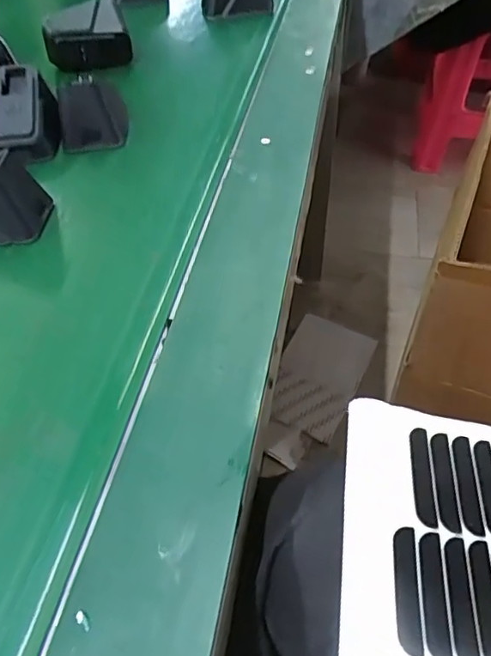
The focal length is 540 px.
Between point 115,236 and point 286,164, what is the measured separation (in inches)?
4.74

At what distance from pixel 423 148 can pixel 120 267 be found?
5.542 ft

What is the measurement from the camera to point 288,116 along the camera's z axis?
395 mm

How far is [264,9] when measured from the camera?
1.786 ft

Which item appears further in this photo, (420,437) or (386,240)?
(386,240)

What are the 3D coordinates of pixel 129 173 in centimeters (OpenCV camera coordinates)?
(-7.9, -10.4, 36.3)

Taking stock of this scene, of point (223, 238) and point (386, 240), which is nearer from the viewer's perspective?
point (223, 238)

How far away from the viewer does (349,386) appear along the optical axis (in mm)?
1130

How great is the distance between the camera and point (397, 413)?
212 mm

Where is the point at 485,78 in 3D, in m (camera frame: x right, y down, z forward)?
(0.809, -0.841, 1.777)

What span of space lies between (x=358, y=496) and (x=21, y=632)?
4.90 inches

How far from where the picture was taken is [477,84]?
1800mm

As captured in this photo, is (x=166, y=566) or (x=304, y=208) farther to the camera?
(x=304, y=208)

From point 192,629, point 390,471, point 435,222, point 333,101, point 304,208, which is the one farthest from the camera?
point 435,222

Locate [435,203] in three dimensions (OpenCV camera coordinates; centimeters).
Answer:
(53.4, -35.1, 148.9)

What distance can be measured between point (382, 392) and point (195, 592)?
112.1 cm

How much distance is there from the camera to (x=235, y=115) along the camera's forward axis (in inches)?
15.33

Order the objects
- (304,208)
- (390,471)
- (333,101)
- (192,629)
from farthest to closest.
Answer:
1. (333,101)
2. (304,208)
3. (390,471)
4. (192,629)

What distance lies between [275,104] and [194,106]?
2.57 inches

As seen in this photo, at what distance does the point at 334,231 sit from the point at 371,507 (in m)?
1.286

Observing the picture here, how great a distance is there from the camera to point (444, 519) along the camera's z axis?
190 millimetres

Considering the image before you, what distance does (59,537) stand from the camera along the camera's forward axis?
20.9cm

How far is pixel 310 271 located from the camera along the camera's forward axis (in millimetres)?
1228
